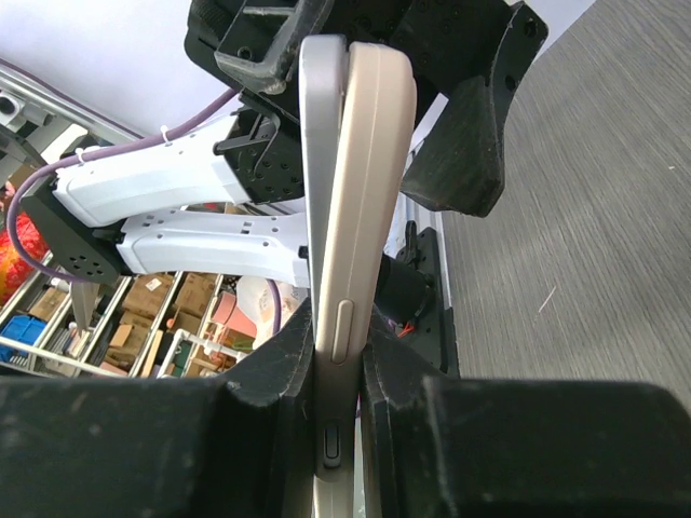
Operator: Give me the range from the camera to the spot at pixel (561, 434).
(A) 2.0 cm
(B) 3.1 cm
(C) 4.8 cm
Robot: B
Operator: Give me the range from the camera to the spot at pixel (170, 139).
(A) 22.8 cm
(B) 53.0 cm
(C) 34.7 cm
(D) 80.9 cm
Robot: C
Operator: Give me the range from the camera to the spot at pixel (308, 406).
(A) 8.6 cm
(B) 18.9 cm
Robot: A
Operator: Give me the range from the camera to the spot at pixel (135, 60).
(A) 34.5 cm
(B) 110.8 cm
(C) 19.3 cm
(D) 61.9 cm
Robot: D
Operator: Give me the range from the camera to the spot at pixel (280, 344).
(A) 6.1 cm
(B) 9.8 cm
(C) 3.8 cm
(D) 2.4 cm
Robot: B
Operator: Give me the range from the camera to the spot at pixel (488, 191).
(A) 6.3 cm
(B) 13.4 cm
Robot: B
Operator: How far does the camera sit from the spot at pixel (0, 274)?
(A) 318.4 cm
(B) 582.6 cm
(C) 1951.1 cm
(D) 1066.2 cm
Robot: A
